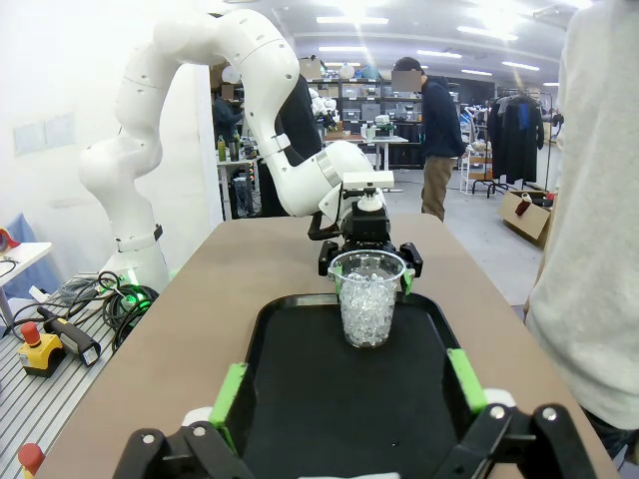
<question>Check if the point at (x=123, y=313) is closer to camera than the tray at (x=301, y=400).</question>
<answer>No</answer>
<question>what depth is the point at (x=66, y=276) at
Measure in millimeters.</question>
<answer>About 2080 millimeters.</answer>
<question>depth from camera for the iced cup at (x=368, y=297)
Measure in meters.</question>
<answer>Looks like 0.393 meters.</answer>
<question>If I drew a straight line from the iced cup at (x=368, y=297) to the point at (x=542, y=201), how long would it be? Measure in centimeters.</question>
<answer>The distance is about 331.2 centimeters.</answer>
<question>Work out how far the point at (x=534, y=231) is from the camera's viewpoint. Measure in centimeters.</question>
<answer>It's roughly 273.1 centimeters from the lens.</answer>
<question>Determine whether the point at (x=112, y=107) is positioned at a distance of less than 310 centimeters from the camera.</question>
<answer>Yes</answer>
